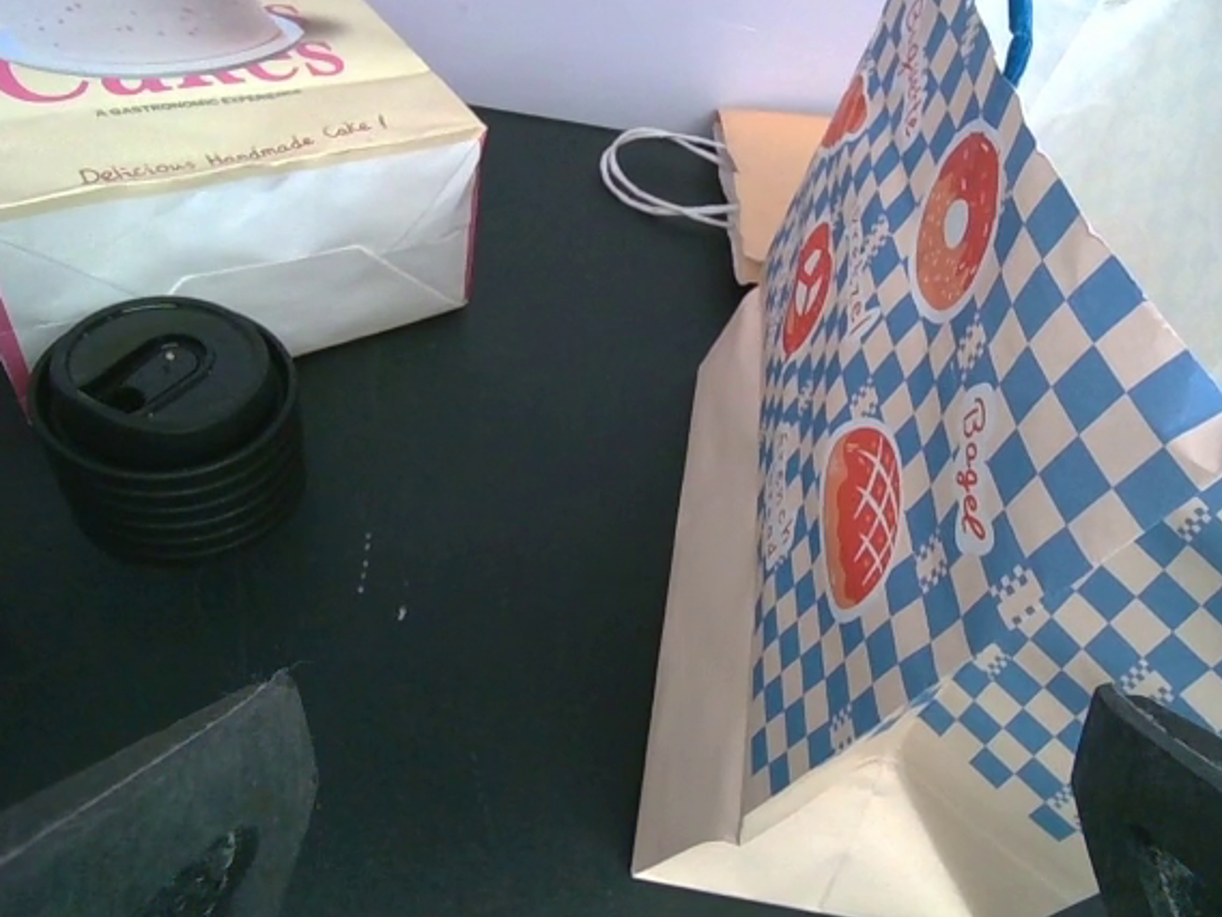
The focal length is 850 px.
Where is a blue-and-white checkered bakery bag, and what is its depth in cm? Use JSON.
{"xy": [1029, 498], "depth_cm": 16.5}
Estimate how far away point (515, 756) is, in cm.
33.2
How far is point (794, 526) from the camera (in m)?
0.27
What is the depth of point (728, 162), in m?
0.62
